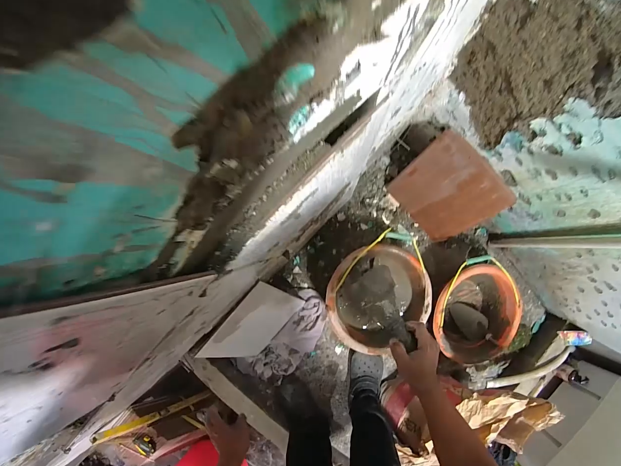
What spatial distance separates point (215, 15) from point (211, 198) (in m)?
0.146

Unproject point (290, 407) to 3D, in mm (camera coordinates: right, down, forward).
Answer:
(-66, 580, 895)

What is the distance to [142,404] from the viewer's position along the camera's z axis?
771mm

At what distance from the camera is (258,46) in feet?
0.332

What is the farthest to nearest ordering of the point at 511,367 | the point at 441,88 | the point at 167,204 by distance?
the point at 511,367
the point at 441,88
the point at 167,204

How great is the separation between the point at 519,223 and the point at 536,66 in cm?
51.9

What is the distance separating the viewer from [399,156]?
95.7cm

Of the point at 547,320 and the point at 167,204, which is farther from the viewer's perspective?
the point at 547,320

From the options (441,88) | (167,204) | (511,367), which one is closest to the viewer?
(167,204)

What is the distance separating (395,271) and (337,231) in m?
0.244

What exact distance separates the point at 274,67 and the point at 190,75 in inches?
2.29

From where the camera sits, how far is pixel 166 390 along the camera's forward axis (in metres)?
0.903

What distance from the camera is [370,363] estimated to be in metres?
0.927

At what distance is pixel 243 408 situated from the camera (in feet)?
2.700

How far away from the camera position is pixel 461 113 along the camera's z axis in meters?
0.586

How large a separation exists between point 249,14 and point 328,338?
0.983 m

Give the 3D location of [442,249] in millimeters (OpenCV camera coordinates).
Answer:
(455, 56, 982)

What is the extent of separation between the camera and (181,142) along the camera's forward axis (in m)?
0.116

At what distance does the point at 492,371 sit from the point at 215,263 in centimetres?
114.6

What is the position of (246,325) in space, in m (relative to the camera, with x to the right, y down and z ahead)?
(-0.191, 0.278, 0.876)

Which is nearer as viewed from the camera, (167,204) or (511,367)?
(167,204)

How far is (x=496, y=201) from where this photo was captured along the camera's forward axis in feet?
2.266

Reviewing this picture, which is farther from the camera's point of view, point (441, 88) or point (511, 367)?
point (511, 367)
